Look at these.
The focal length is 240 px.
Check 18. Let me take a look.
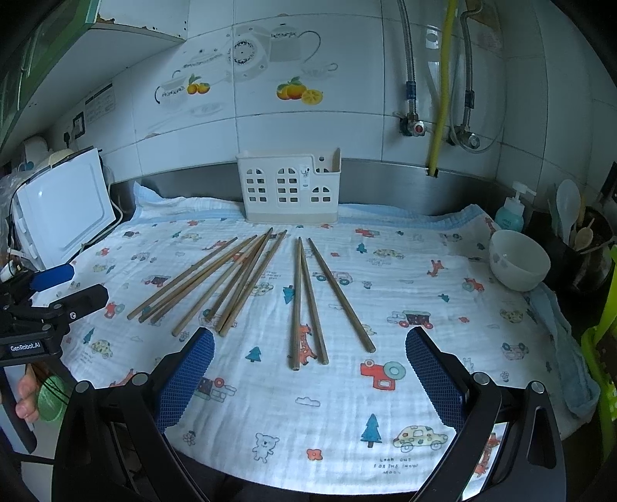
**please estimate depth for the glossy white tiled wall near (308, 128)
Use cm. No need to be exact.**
46 centimetres

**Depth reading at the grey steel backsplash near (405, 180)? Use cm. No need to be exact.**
48 centimetres

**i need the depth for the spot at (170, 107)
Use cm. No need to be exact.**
43 centimetres

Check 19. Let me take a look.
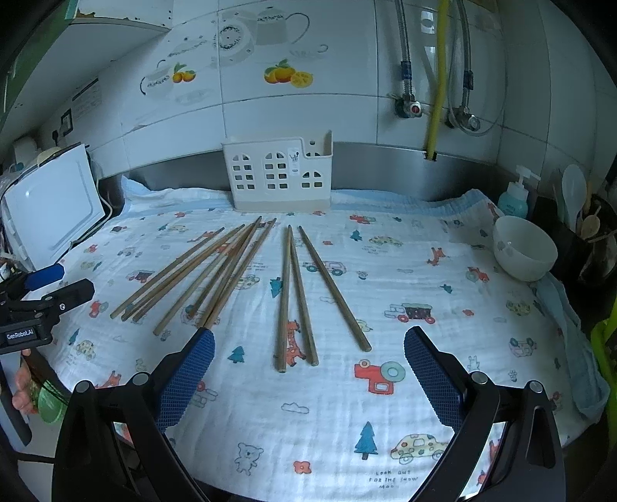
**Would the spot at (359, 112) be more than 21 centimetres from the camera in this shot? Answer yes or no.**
Yes

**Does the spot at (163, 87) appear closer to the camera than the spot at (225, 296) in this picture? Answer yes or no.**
No

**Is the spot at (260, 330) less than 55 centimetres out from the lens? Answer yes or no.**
Yes

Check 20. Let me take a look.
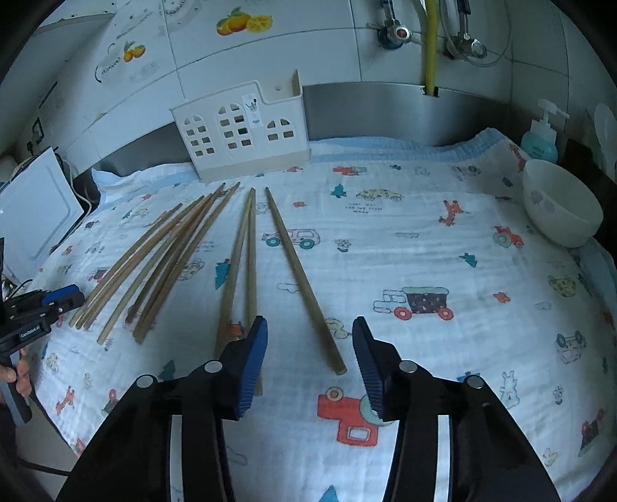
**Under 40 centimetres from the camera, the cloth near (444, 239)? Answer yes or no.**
Yes

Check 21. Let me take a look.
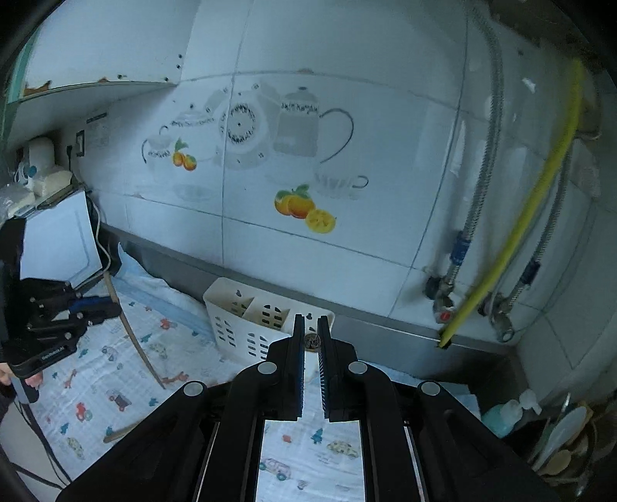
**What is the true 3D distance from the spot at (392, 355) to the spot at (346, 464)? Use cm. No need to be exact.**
22 centimetres

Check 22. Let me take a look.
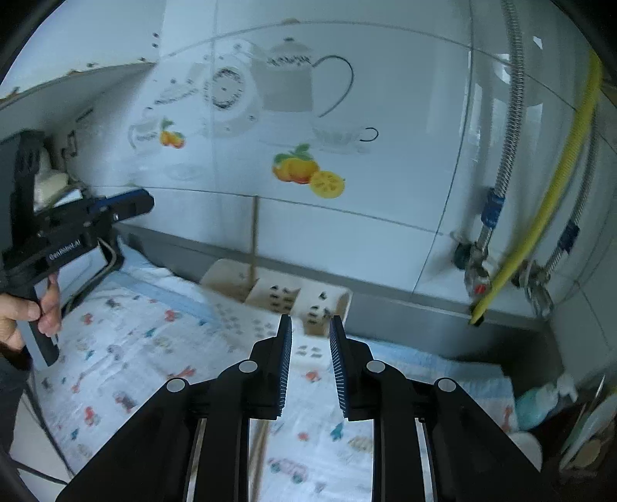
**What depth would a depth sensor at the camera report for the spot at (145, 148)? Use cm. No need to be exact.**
34 centimetres

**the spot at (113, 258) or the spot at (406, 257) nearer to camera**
The spot at (406, 257)

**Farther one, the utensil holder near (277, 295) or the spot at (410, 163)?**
The utensil holder near (277, 295)

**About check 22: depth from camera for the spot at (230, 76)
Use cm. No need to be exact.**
23 centimetres

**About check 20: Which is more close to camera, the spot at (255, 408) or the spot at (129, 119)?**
The spot at (255, 408)

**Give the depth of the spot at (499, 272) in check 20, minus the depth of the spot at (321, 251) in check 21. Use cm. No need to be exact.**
-23 centimetres

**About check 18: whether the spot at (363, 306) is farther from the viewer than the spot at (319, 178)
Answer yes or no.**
No

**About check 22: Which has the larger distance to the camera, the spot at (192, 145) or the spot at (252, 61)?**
The spot at (192, 145)

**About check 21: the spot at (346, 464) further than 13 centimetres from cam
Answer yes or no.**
Yes

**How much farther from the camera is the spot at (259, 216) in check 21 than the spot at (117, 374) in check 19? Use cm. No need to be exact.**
21 centimetres

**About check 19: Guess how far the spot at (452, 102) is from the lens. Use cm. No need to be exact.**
34 centimetres

